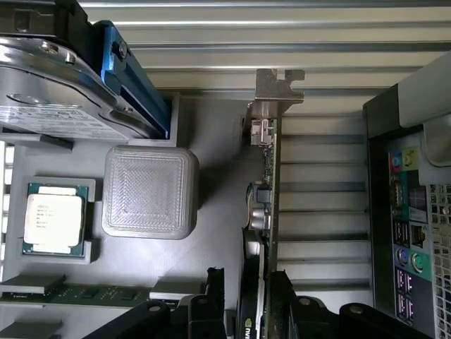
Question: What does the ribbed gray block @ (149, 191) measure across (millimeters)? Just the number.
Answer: 29

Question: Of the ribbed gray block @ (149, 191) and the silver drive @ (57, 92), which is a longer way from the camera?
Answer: silver drive

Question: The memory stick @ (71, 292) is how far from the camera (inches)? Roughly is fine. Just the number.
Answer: 8

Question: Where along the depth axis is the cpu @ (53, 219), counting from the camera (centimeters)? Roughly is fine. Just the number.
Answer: 21

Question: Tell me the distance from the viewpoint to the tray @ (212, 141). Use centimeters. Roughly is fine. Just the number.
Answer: 23

